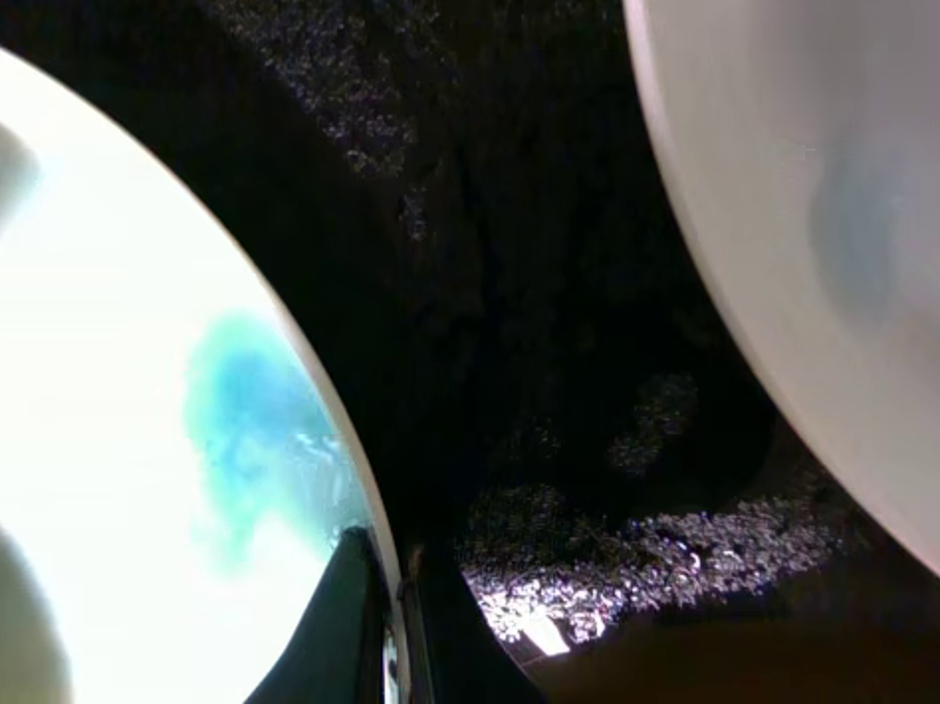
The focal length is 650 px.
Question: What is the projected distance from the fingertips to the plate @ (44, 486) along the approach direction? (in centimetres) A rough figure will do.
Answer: 2

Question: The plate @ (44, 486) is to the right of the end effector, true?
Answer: No

